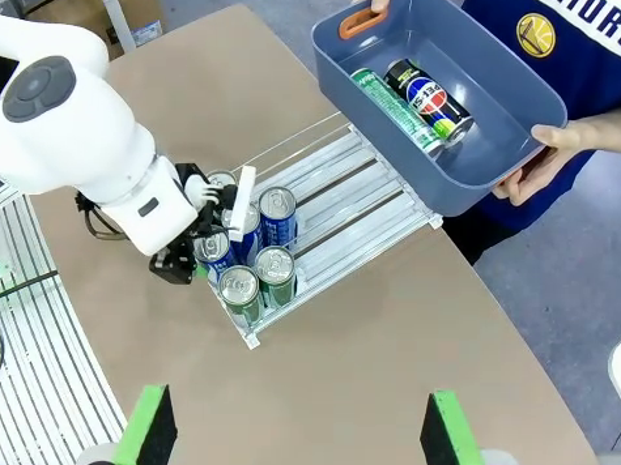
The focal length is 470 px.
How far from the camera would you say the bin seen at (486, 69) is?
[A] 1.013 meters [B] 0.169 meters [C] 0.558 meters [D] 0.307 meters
[C] 0.558 meters

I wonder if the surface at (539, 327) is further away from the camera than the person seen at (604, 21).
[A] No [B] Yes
[B] Yes

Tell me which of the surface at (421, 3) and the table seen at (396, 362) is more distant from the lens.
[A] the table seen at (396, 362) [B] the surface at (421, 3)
[A] the table seen at (396, 362)

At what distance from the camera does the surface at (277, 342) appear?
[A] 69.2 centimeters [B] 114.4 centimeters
[A] 69.2 centimeters

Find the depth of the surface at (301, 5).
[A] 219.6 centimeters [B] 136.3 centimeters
[A] 219.6 centimeters

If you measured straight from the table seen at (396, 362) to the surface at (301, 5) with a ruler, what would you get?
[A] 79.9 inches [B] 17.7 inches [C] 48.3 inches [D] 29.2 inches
[A] 79.9 inches

